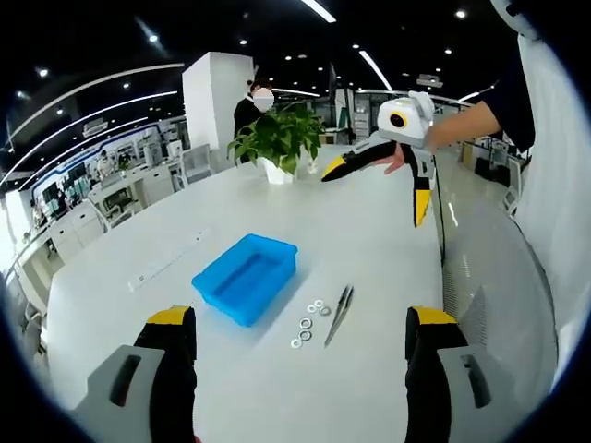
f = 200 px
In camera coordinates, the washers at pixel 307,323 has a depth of 26.5 cm.
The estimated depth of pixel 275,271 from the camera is 30.3 cm.
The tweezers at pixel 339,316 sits 27.0 cm from the camera.
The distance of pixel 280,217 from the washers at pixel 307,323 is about 35.0 cm.
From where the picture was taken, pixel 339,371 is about 19.1 cm away.
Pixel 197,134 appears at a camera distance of 289.8 cm.
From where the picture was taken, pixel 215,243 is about 47.1 cm away.
